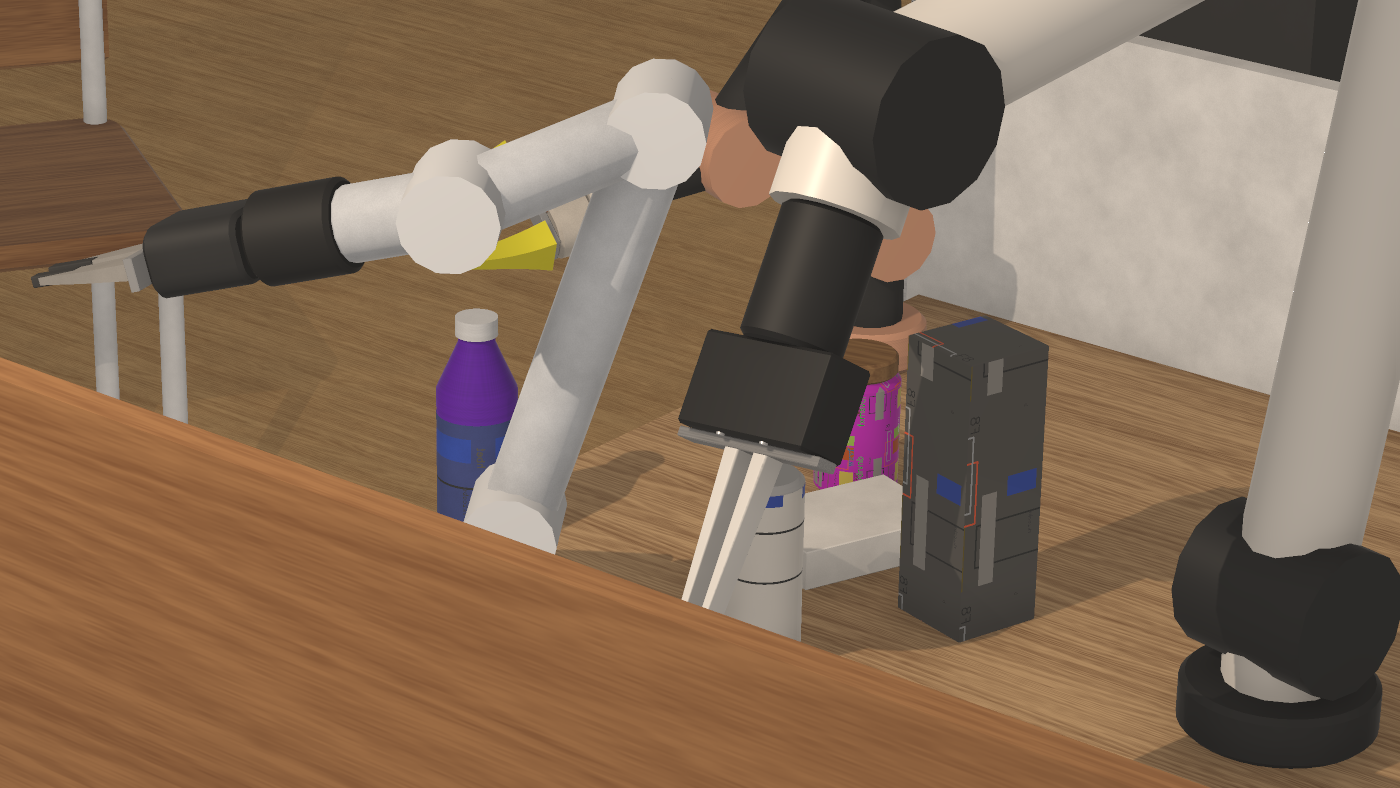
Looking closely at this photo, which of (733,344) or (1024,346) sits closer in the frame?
(733,344)

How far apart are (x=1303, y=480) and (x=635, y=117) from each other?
49.1 centimetres

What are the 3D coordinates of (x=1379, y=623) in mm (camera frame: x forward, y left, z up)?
(2460, -431, -146)

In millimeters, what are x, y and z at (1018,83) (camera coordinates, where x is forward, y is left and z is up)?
(2179, -179, 175)

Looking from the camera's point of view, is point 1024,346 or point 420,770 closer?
point 420,770

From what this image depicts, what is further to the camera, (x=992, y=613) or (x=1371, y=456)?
(x=992, y=613)

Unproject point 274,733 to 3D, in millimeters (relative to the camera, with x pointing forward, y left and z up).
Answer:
(1884, 207, -165)

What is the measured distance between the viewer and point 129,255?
2357 mm

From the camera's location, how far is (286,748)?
1.882 metres

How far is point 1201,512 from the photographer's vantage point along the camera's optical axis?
9.256 feet

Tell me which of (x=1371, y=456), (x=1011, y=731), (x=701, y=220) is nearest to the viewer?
(x=1011, y=731)

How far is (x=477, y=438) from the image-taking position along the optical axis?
2.685 m

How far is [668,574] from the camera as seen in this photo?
2.709 meters

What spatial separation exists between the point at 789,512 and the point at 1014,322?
68.0cm

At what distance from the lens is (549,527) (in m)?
2.379

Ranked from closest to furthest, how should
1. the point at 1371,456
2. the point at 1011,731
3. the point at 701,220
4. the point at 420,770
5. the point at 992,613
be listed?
the point at 1011,731 < the point at 420,770 < the point at 1371,456 < the point at 992,613 < the point at 701,220

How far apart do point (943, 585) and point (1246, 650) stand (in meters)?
0.246

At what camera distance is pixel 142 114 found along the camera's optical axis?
6.120 metres

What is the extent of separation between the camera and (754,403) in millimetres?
2134

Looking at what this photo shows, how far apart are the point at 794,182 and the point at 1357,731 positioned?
1.935ft

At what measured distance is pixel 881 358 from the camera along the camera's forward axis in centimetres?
279.8

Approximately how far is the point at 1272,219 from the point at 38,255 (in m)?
1.737

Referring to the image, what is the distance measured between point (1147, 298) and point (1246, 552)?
2.129 feet
